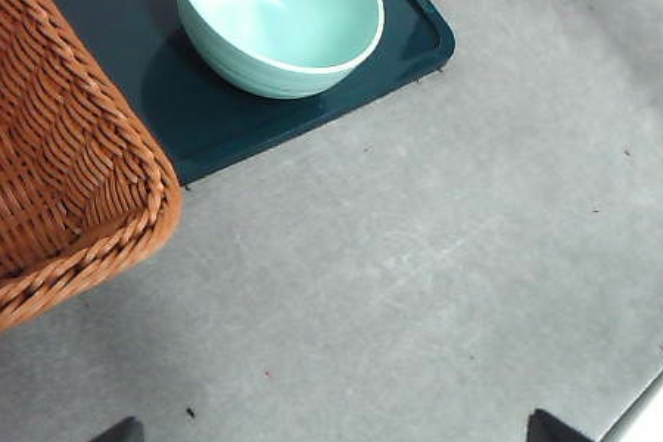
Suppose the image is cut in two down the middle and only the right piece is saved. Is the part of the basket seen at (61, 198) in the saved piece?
no
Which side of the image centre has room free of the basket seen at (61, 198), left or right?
right
